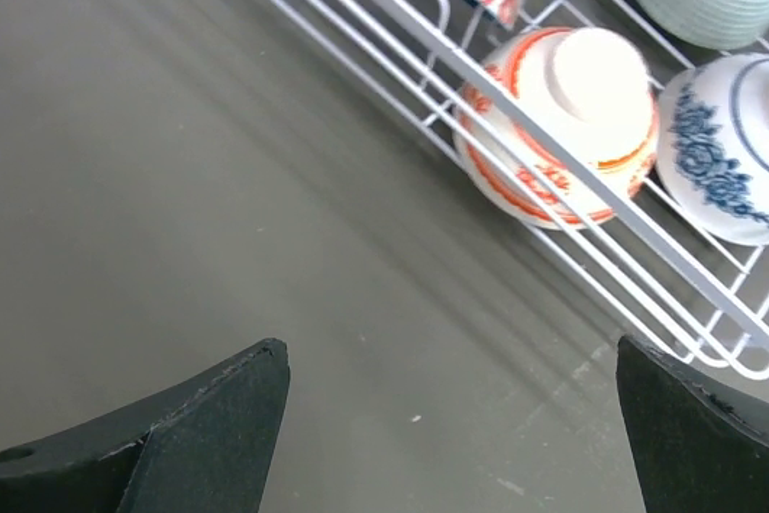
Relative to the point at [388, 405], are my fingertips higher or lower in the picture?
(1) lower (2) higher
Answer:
2
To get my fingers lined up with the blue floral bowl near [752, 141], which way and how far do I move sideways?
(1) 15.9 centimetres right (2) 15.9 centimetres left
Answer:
1
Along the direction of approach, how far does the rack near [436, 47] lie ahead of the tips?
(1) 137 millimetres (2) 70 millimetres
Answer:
1
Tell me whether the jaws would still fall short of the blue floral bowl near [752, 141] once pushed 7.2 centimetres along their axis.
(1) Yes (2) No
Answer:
1
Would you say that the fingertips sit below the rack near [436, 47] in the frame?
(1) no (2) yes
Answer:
2
